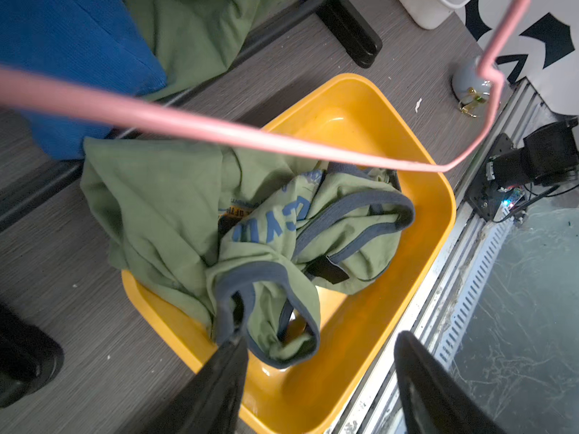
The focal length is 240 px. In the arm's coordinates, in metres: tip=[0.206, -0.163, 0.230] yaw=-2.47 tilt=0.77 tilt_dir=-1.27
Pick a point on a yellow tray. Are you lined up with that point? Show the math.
Yellow tray: pixel (294, 400)
Spot straight below the gripper: (263, 302)
Error right in the picture ~ 0.042 m
Error up in the picture ~ -0.098 m
Picture right, in the arm's axes = (cos(yaw), sin(yaw)) = (cos(-2.47), sin(-2.47)) = (-0.783, -0.622)
Picture up, in the arm's axes = (-sin(yaw), cos(yaw)) = (0.622, -0.783)
Move = error right * picture right + error up * picture up = 0.042 * (-0.783, -0.622) + (-0.098) * (0.622, -0.783) = (-0.094, 0.051) m
Goal = tip + move = (0.206, -0.163) + (-0.094, 0.051) = (0.112, -0.112) m
Distance to move = sqrt((-0.094)**2 + 0.051**2) = 0.107 m
Lined up (within 0.02 m)? 0.107 >= 0.02, so no
